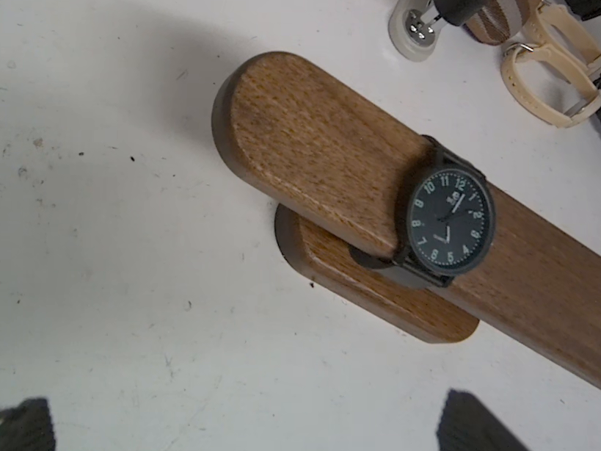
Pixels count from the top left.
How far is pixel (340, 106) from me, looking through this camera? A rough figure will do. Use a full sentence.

From the lens, pixel (340, 106) is about 8 in away.

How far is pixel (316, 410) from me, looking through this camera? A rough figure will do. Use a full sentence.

From the lens, pixel (316, 410) is about 10 in away.

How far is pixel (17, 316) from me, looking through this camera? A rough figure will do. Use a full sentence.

From the lens, pixel (17, 316) is about 8 in away.

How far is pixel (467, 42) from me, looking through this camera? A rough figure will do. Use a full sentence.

From the lens, pixel (467, 42) is about 15 in away.

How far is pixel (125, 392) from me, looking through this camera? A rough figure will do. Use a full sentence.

From the lens, pixel (125, 392) is about 8 in away.

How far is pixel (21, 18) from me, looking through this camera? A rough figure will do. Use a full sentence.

From the lens, pixel (21, 18) is about 8 in away.

